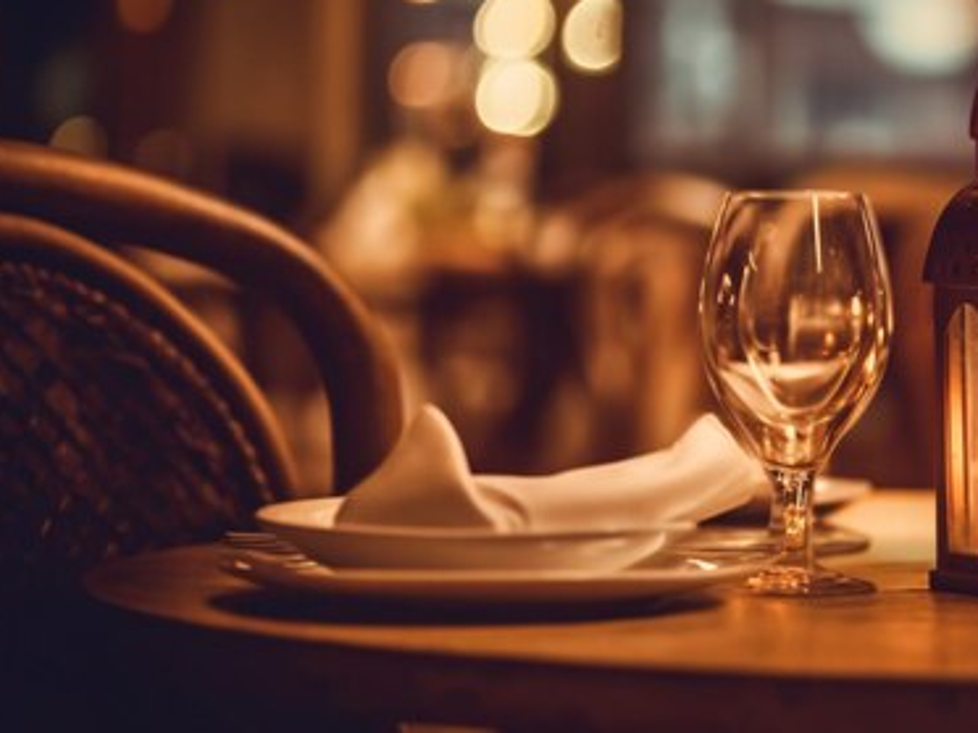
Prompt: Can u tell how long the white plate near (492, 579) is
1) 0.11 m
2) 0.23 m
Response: 2)

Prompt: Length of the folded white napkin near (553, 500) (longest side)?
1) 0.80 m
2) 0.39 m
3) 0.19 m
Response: 3)

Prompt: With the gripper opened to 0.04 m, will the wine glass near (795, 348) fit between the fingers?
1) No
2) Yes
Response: 1)

